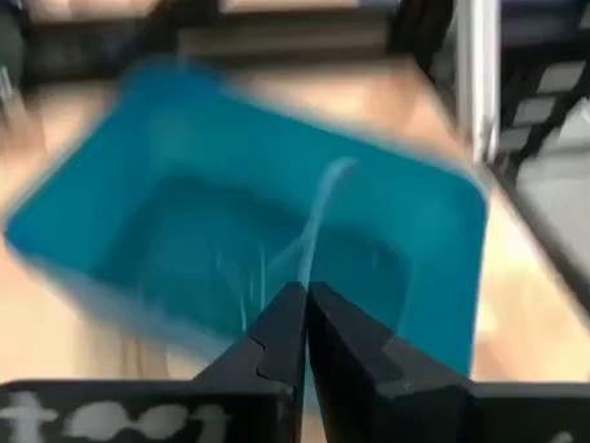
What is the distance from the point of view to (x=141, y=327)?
200 millimetres

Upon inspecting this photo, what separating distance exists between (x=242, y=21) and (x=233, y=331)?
0.844ft

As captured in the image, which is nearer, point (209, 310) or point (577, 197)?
point (209, 310)

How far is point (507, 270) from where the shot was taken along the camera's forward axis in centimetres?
25.8

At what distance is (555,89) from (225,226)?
38.5 centimetres

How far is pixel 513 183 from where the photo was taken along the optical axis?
0.300 metres

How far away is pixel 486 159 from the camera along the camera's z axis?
310 mm

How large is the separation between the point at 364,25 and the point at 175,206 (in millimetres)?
237

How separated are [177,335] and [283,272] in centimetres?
6.7

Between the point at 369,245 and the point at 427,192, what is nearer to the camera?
the point at 427,192

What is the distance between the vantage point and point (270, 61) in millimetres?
329

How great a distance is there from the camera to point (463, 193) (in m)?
0.203

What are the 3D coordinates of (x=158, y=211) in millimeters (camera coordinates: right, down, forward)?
(-80, -6, 244)

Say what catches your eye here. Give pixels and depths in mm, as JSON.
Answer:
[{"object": "bin", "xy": [399, 250], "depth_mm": 251}]

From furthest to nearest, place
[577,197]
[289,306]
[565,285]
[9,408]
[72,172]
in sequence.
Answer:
[577,197] > [565,285] > [72,172] > [289,306] > [9,408]

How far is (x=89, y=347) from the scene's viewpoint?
0.643 ft

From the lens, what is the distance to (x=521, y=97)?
43.5 cm

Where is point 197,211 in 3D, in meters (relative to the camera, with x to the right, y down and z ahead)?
(-0.058, -0.006, 0.248)
